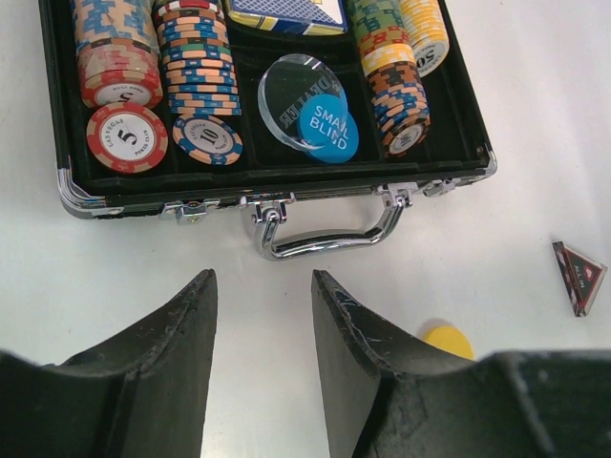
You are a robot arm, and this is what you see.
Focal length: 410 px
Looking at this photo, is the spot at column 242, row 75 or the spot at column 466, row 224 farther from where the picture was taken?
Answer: the spot at column 466, row 224
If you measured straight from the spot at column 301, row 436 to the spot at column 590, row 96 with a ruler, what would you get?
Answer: roughly 520 mm
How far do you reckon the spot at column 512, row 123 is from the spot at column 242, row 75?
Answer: roughly 292 mm
